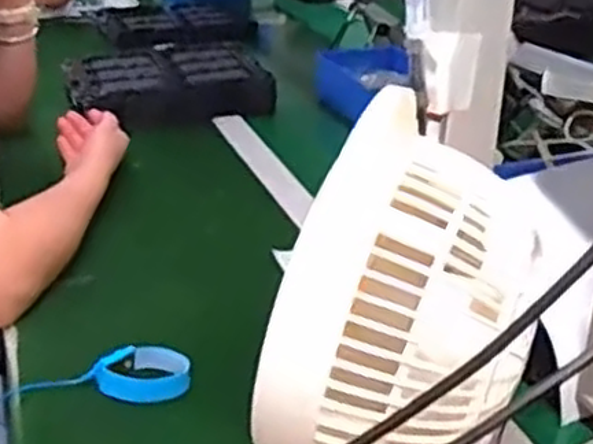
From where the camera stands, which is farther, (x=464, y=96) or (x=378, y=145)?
(x=464, y=96)

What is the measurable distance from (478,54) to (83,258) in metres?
0.451

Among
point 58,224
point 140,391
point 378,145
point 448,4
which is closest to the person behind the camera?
point 378,145

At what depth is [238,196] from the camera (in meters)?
0.986

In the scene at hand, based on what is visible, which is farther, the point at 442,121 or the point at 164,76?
the point at 164,76

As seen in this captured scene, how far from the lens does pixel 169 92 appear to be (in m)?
1.235

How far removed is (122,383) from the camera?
648 mm

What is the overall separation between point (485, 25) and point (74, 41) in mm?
1547

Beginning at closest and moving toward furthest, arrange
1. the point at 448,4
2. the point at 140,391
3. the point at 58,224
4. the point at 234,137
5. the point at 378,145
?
1. the point at 378,145
2. the point at 448,4
3. the point at 140,391
4. the point at 58,224
5. the point at 234,137

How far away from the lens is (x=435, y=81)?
588mm

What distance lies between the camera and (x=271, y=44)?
214.0cm

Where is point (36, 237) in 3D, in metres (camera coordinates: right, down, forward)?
(-0.243, 0.015, 0.815)

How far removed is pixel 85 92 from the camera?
47.20 inches

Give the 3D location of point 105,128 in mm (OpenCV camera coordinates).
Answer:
(-219, -108, 1002)

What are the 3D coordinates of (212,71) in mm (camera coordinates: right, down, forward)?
(-124, -221, 1293)

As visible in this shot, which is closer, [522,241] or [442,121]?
[522,241]

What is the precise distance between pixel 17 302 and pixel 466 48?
47.5 centimetres

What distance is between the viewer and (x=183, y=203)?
936 mm

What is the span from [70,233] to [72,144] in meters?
0.206

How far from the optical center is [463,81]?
58.7cm

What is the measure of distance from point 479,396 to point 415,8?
0.877 ft

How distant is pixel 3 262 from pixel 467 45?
1.517 feet

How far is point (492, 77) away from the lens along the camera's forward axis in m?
0.595
